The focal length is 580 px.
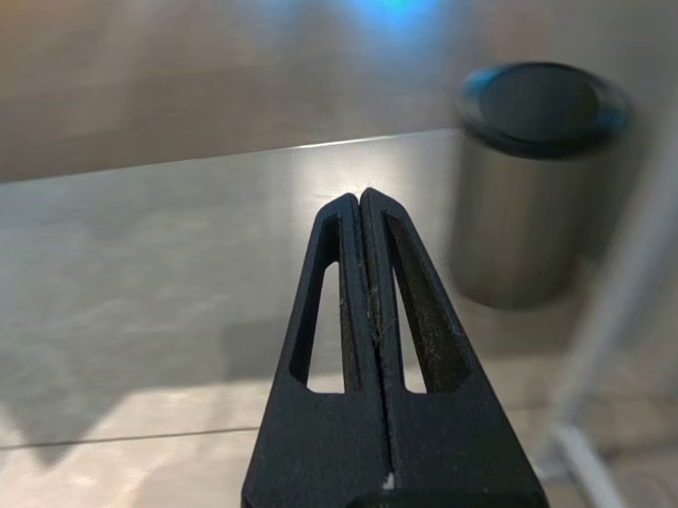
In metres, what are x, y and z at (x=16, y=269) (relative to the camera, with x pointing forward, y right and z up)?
(1.023, -0.591, -0.028)

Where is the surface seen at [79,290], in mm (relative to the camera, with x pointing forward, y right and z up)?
(979, -453, -64)

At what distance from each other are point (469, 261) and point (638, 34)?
1.199ft

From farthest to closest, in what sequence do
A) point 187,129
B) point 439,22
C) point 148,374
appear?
1. point 439,22
2. point 187,129
3. point 148,374

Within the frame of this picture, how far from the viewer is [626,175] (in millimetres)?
742

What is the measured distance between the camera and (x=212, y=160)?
1.17 meters

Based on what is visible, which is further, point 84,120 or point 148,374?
point 84,120

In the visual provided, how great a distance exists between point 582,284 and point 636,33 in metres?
0.37

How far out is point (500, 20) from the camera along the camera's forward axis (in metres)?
1.41

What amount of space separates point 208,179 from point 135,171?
0.549ft

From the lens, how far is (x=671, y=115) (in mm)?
641

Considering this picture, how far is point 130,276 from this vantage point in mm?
990

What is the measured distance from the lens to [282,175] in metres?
1.12

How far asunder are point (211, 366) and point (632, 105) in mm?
680

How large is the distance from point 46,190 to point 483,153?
2.944 ft

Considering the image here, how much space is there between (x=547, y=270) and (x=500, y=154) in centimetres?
22.4

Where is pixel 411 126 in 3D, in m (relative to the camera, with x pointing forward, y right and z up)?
(1.177, 0.149, 0.263)

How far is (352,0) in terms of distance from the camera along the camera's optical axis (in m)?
1.53

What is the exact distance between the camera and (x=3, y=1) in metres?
1.73

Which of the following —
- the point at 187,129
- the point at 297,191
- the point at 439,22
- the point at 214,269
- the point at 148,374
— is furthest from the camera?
the point at 439,22

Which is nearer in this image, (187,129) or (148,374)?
(148,374)

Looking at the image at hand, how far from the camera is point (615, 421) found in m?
0.76

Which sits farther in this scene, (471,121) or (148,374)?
(148,374)
